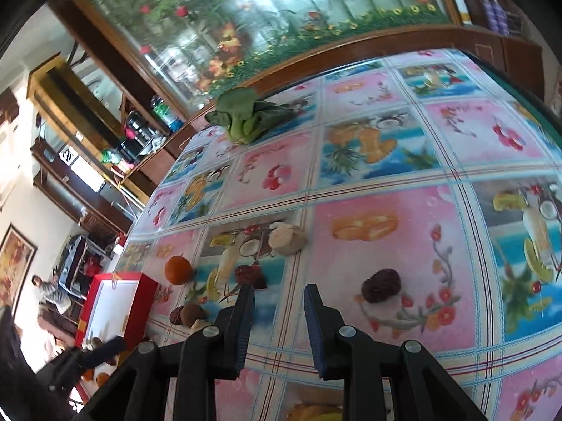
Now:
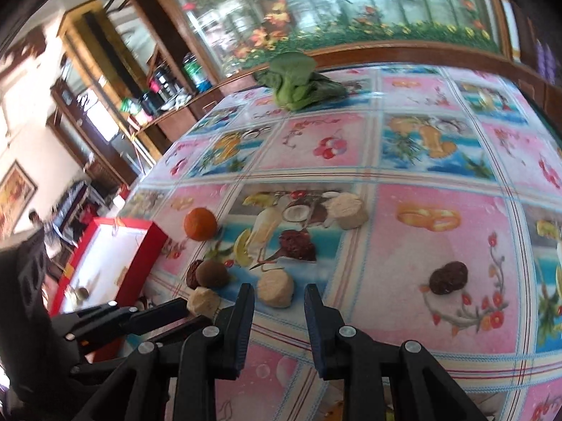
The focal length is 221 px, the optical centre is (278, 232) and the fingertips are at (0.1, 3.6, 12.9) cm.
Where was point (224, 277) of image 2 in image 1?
[201, 313]
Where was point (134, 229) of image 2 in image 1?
[129, 280]
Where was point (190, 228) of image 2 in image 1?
[169, 276]
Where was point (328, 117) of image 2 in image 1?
[276, 144]
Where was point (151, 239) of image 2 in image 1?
[143, 288]
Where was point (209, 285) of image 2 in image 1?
[189, 321]
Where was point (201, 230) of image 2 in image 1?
[179, 276]
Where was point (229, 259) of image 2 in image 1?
[204, 296]
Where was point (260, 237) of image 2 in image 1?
[224, 273]
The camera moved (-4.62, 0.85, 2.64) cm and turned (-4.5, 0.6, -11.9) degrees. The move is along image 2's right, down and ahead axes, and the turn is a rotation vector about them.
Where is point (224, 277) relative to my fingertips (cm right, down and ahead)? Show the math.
In image 1: (201, 313)
Lens distortion: too large to triangulate
Depth by eye ≈ 16.6 cm
Right of the camera ≈ -4.2 cm
Down from the camera ≈ 3.5 cm
From the fingertips = (right, down, depth) - fingertips = (-4.2, 3.5, 16.6) - (0.1, 3.6, 12.9) = (-4.3, -0.1, 3.7) cm
Between the fingers? no
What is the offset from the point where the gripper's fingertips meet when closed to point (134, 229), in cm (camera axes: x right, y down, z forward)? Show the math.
In image 1: (129, 280)
Lens distortion: too large to triangulate
Depth by eye ≈ 27.7 cm
Right of the camera ≈ -21.5 cm
Down from the camera ≈ -0.6 cm
From the fingertips = (right, down, depth) - fingertips = (-21.5, -0.6, 27.7) - (0.1, 3.6, 12.9) = (-21.6, -4.2, 14.8) cm
Between the fingers? no
